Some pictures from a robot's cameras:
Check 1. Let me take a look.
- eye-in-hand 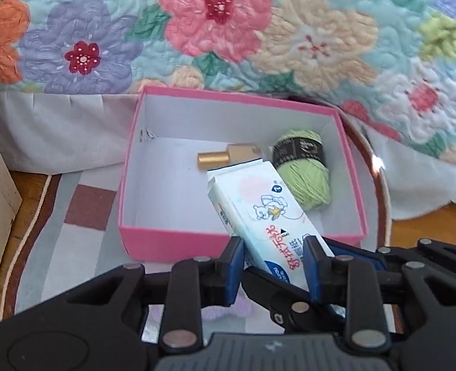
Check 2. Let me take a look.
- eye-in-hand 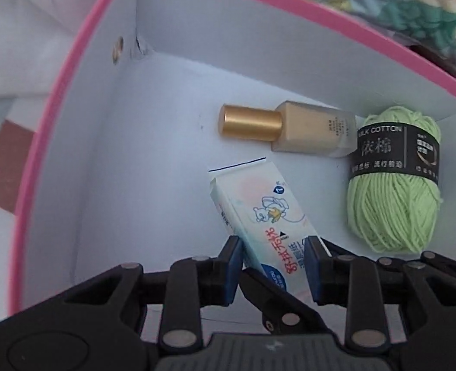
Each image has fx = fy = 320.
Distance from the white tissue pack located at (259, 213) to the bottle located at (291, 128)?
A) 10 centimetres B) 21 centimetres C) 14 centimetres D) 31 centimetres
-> A
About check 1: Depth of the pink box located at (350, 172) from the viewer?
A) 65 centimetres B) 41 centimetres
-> B
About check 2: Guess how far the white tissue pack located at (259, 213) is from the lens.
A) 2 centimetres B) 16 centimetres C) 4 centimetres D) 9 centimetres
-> B
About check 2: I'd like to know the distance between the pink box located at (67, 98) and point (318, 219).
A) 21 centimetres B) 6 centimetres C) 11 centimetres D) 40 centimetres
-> A
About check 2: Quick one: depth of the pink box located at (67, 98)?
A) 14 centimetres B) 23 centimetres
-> A
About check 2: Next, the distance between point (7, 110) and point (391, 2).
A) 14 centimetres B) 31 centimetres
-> B
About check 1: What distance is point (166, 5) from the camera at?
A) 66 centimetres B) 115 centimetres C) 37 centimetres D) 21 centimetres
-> C
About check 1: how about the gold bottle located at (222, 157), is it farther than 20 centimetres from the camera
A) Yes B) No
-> A
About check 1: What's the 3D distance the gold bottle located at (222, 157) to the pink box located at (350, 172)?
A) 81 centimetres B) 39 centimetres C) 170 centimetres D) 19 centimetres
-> D
